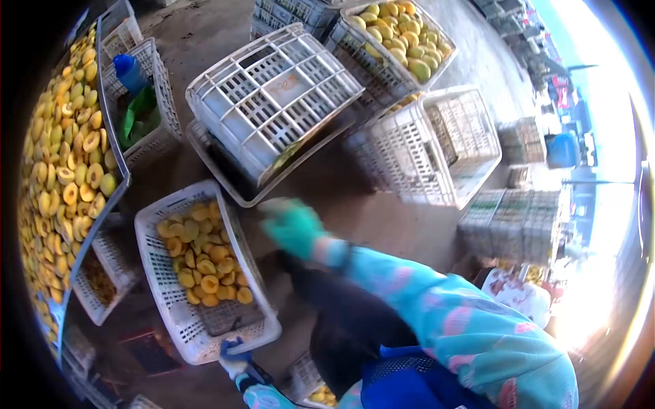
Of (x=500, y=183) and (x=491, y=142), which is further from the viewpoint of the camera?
(x=500, y=183)

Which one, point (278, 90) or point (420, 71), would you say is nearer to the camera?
point (278, 90)

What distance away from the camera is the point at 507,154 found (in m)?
1.83

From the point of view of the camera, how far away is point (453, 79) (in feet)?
4.68

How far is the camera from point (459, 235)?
4.674 feet

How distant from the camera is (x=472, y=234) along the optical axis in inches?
54.12

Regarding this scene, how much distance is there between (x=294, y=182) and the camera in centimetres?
113.4

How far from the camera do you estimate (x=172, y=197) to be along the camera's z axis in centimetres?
52.7

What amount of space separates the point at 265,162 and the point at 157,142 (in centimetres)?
61.4

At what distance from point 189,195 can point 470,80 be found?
2.56 m

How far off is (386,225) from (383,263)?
0.87 meters

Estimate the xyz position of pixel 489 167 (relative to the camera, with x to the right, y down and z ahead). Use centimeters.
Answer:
(63.8, -18.0, 69.3)

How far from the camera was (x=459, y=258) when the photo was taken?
150.8cm

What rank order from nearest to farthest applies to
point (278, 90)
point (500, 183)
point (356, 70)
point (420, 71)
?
1. point (278, 90)
2. point (420, 71)
3. point (356, 70)
4. point (500, 183)

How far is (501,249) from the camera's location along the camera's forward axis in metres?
1.10

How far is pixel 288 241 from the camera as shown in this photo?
336mm

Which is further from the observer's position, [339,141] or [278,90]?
[339,141]

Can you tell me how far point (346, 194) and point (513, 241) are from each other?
112.7 cm

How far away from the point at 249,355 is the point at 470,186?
92.0 centimetres

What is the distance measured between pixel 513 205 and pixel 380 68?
4.504 ft

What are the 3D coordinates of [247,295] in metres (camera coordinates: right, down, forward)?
(-0.355, 0.335, 0.723)

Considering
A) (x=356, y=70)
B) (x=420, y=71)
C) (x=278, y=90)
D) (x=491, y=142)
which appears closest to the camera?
(x=278, y=90)

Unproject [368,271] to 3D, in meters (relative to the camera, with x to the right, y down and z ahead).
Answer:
(0.049, 0.095, 0.312)
